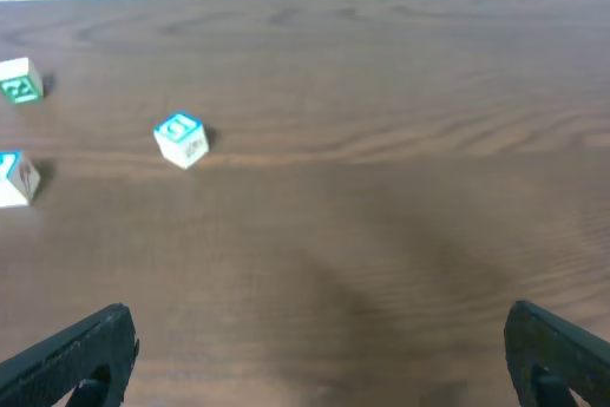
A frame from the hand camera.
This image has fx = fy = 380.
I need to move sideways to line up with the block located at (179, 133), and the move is 0.111 m left.
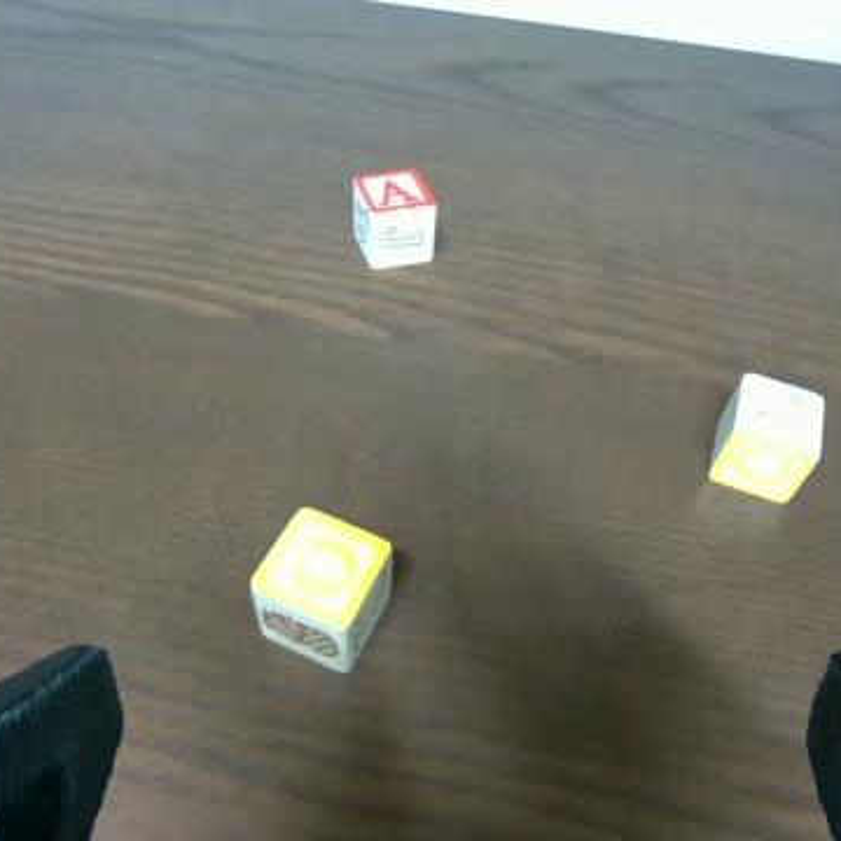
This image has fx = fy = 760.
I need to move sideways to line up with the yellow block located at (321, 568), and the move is 0.037 m left.
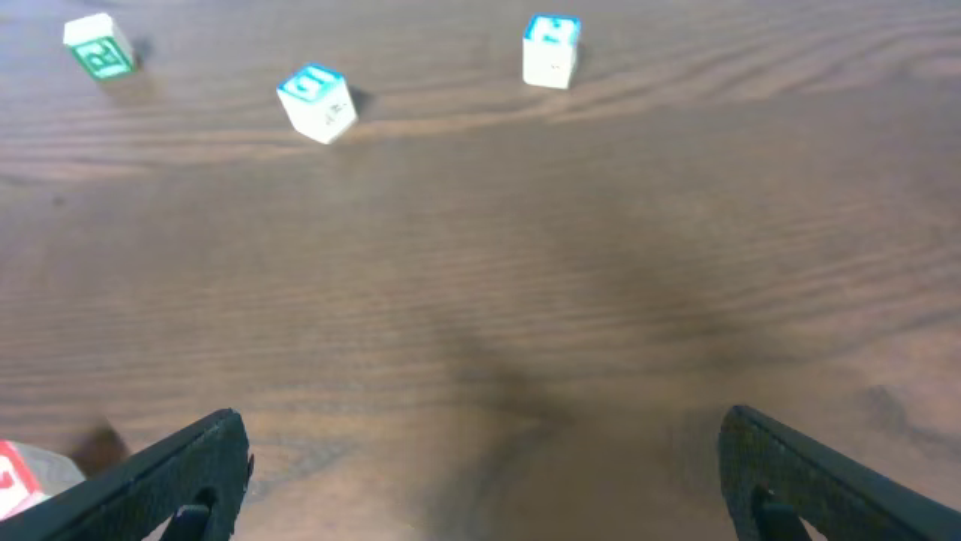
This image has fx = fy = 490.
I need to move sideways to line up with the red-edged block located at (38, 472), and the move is 0.160 m left.
